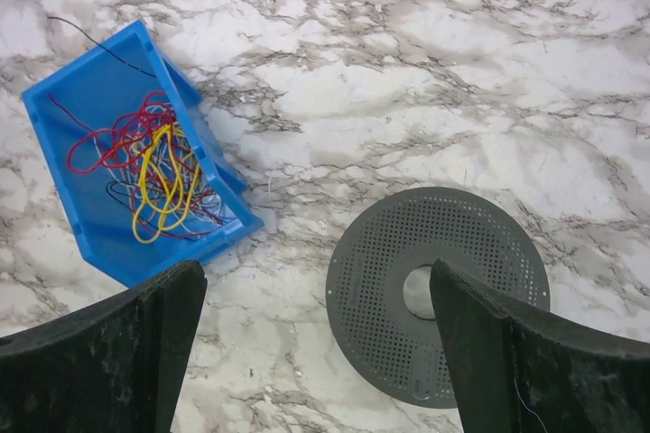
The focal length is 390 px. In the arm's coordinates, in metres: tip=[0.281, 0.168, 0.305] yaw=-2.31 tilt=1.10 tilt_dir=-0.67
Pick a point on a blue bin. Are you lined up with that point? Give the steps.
Blue bin: at (97, 86)
Where the gripper would land if it went straight down: (360, 291)
Gap right in the picture ~ -0.288 m
Gap up in the picture ~ 0.230 m
Picture right, in the arm's axes = (cos(yaw), sin(yaw)) = (cos(-2.31), sin(-2.31)) = (-0.674, -0.739)
Picture up, in the arm's axes = (-sin(yaw), cos(yaw)) = (0.739, -0.674)
Move = gap right * picture right + gap up * picture up = -0.288 * (-0.674, -0.739) + 0.230 * (0.739, -0.674) = (0.364, 0.058) m
Target = tip + move = (0.281, 0.168) + (0.364, 0.058) = (0.645, 0.226) m
Length of the move = sqrt(0.364**2 + 0.058**2) = 0.369 m
Lined up (within 0.02 m)? 0.369 >= 0.02, so no
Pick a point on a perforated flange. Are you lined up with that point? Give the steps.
Perforated flange: at (426, 225)
Where the gripper would land if it went straight down: (360, 291)
Gap right in the picture ~ 0.064 m
Gap up in the picture ~ 0.059 m
Picture right, in the arm's axes = (cos(yaw), sin(yaw)) = (cos(-2.31), sin(-2.31)) = (-0.674, -0.739)
Picture up, in the arm's axes = (-sin(yaw), cos(yaw)) = (0.739, -0.674)
Move = gap right * picture right + gap up * picture up = 0.064 * (-0.674, -0.739) + 0.059 * (0.739, -0.674) = (0.000, -0.087) m
Target = tip + move = (0.281, 0.168) + (0.000, -0.087) = (0.281, 0.081) m
Length of the move = sqrt(0.000**2 + (-0.087)**2) = 0.087 m
Lined up (within 0.02 m)? 0.087 >= 0.02, so no
